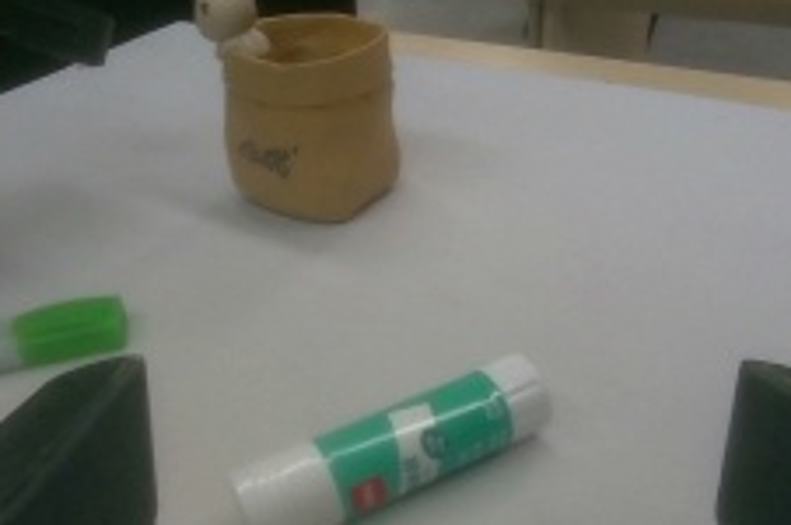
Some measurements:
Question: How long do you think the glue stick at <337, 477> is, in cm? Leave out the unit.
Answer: 9.5

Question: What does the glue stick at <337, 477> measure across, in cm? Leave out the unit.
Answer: 2.4

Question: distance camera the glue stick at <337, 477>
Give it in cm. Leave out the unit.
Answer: 20.9

